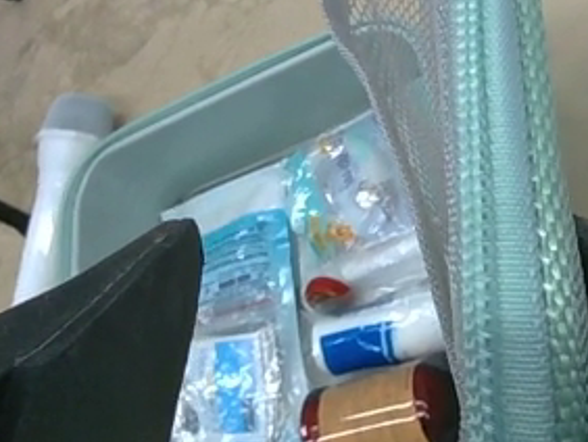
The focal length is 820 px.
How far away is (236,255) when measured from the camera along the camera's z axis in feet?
1.486

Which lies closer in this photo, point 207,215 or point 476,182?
point 476,182

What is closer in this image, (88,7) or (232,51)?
(232,51)

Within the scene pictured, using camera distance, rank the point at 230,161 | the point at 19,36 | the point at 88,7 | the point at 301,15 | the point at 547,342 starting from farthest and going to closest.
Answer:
the point at 19,36, the point at 88,7, the point at 301,15, the point at 230,161, the point at 547,342

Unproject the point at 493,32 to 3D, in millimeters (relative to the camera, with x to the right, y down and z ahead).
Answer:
(26, -24, 102)

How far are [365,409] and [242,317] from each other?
0.094 metres

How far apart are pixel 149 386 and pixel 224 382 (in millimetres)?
306

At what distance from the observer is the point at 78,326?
9.8 centimetres

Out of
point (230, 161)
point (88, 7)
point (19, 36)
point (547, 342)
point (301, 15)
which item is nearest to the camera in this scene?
point (547, 342)

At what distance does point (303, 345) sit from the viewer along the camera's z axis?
0.412 m

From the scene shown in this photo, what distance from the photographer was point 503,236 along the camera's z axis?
0.324ft

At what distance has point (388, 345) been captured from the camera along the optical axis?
38.0cm

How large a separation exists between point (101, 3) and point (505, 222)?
0.597 metres

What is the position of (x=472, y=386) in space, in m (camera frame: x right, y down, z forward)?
(0.021, 0.020, 0.099)

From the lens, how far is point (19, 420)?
8.3 centimetres

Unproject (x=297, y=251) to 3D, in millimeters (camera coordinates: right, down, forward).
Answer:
(2, 15, 434)

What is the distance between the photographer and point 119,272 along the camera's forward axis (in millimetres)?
117

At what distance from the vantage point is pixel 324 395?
1.249 ft

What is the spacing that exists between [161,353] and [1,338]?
3.7 cm

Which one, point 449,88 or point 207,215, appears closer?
point 449,88

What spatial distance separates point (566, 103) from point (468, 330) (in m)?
0.329

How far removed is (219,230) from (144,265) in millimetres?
346

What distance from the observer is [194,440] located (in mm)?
431
